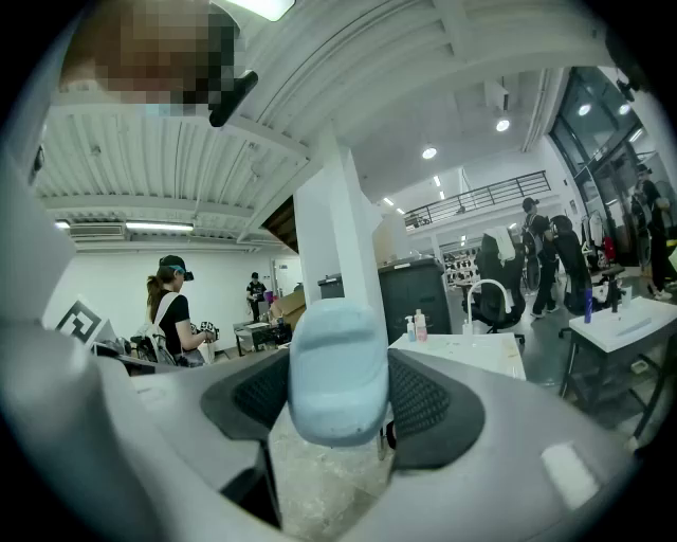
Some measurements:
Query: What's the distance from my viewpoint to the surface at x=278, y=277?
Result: Around 3.89 m.
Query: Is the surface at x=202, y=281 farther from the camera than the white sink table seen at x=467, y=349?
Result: Yes.
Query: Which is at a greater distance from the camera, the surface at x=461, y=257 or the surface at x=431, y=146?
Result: The surface at x=461, y=257.
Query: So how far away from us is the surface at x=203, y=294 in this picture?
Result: Around 2.90 m.
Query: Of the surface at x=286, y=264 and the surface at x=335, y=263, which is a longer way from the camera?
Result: The surface at x=286, y=264.
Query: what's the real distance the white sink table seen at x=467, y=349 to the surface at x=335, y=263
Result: Around 1.52 m.
